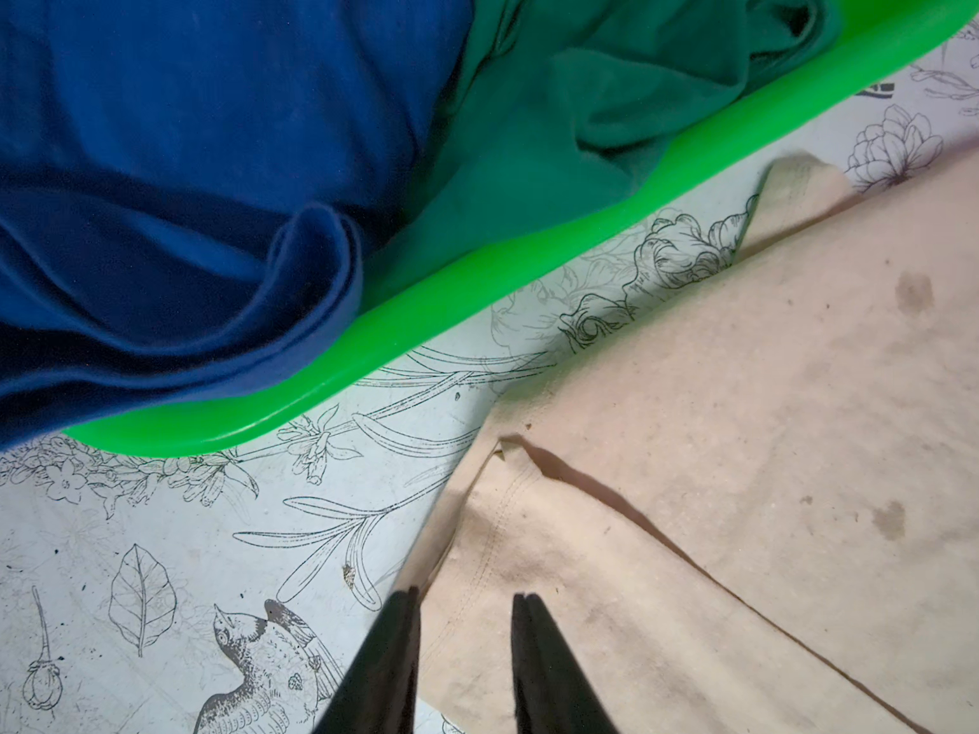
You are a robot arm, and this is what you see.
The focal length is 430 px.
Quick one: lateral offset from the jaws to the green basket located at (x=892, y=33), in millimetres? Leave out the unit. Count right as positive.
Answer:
+145
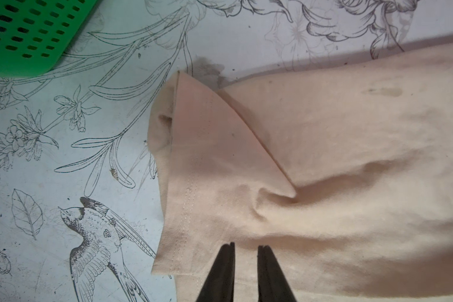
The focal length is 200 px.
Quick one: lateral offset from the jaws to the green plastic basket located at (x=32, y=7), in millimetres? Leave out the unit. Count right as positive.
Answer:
-140
